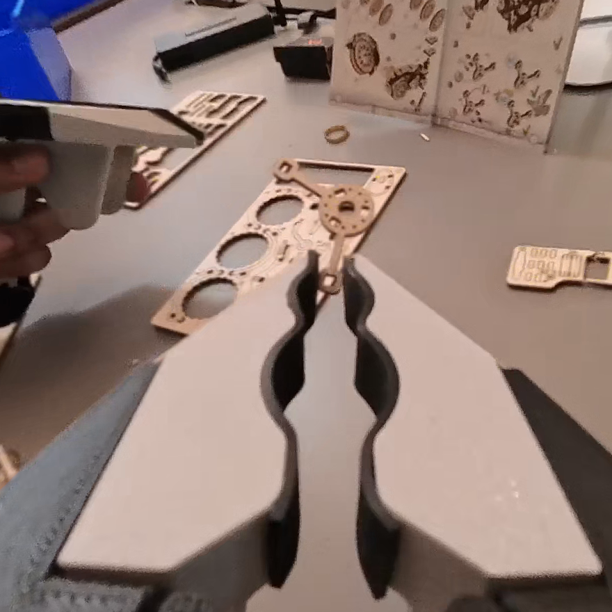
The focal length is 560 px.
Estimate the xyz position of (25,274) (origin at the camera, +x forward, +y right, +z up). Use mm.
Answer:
(317, -154, 17)

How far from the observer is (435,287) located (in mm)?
284

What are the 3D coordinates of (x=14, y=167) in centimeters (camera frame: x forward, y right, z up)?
(26.7, -13.5, 6.4)

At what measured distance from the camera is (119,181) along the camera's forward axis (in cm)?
31.5

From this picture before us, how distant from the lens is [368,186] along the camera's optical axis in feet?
1.177

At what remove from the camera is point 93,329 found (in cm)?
33.4

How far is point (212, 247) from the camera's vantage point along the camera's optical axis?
1.188 feet

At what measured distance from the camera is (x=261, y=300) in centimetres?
11.2

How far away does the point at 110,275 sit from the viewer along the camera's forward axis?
370mm

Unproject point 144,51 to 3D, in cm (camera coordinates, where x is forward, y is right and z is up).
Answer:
(68.9, -19.5, 30.7)

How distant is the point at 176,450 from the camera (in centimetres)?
8.0

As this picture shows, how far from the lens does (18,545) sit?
0.068 meters
